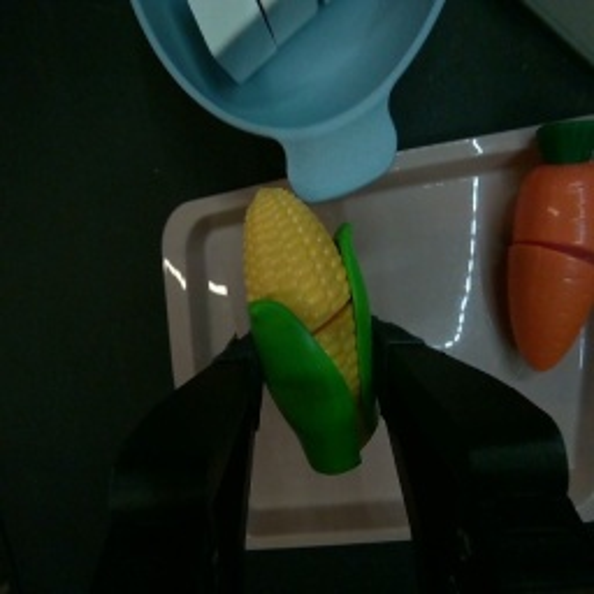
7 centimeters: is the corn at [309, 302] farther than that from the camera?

yep

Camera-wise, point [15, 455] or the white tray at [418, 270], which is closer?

white tray at [418, 270]

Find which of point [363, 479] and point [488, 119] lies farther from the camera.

point [363, 479]

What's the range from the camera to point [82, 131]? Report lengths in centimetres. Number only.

18.3

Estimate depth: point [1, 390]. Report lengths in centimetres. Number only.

20.5

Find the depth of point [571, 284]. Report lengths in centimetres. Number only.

14.3

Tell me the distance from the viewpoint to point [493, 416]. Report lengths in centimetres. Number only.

7.7

